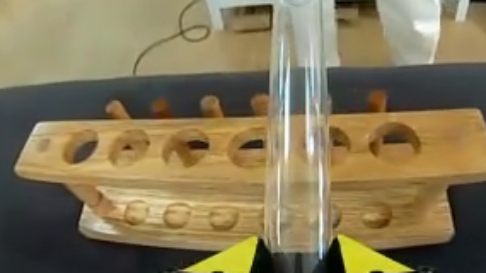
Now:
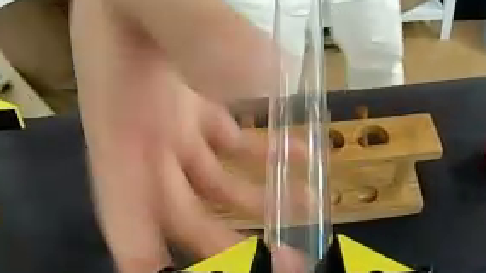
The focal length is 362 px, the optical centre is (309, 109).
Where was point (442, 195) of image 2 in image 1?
[477, 217]
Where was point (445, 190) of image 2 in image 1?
[481, 210]
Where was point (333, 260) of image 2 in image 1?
on the gripper
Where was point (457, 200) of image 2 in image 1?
out of view
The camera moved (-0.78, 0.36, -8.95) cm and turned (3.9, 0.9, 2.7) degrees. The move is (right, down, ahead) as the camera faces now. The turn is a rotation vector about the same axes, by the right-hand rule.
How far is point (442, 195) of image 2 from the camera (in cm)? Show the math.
In image 1: (477, 217)
Lens distortion: too large to triangulate
Depth: about 29.4 cm
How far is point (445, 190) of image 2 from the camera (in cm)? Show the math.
In image 1: (481, 210)
Lens distortion: too large to triangulate
Depth: about 29.6 cm
